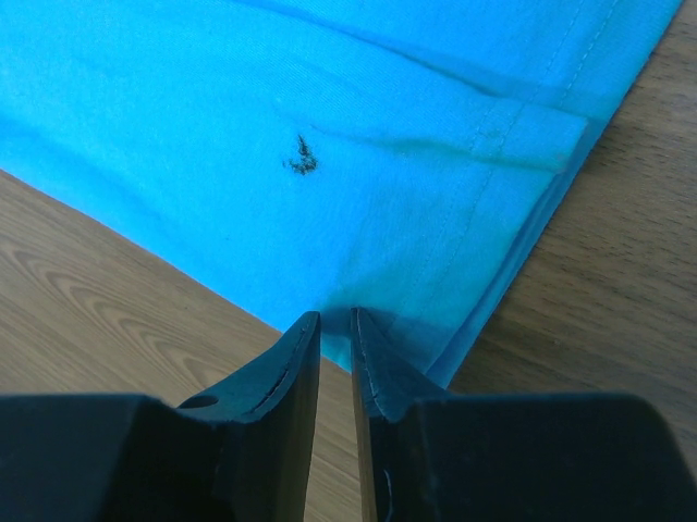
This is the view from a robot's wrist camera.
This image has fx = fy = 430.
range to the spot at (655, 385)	4.6 inches
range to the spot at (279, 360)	3.9 inches
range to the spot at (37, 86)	7.1 inches
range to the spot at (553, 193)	4.2 inches
